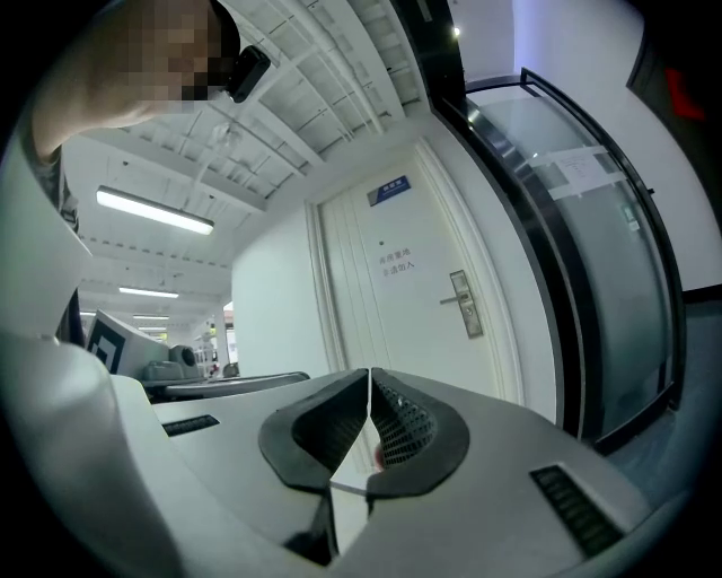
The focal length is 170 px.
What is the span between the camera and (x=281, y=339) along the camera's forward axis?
48.23 inches

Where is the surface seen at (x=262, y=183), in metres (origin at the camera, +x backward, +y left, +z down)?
(-1.485, 1.071, -1.110)

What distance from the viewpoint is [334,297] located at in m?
1.09

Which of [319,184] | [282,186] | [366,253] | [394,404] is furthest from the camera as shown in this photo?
[282,186]

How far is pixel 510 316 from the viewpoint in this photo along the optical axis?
604 millimetres

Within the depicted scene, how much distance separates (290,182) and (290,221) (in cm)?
53.0

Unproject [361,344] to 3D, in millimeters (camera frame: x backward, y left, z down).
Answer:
(-967, 10, 333)

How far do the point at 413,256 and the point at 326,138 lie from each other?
4.514ft

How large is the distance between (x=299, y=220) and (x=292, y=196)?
13.74 inches

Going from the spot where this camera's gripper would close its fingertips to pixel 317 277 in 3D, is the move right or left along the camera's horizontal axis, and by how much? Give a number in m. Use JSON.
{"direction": "left", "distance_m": 0.299}

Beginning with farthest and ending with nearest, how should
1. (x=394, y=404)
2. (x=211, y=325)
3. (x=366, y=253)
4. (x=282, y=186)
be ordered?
(x=211, y=325) > (x=282, y=186) > (x=366, y=253) > (x=394, y=404)

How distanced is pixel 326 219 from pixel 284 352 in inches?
41.85

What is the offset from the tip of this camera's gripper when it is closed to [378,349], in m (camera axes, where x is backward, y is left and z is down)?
(-0.811, -0.092, 0.290)

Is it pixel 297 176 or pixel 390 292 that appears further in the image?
pixel 297 176

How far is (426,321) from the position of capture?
822mm

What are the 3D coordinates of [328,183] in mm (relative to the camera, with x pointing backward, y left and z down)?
(-1232, 277, -843)

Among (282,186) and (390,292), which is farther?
(282,186)

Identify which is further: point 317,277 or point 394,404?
point 317,277

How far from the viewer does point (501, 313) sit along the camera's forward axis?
622mm

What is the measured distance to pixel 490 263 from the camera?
667 millimetres

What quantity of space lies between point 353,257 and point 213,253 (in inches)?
104.21

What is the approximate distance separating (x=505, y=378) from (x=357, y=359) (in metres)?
0.78

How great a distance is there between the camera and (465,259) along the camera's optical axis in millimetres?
752

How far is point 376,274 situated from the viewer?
984 mm

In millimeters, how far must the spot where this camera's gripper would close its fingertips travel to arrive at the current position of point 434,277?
822

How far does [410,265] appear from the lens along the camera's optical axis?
899 mm

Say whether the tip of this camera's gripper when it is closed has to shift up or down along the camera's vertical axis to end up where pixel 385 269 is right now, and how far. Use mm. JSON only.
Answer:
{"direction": "up", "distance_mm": 161}
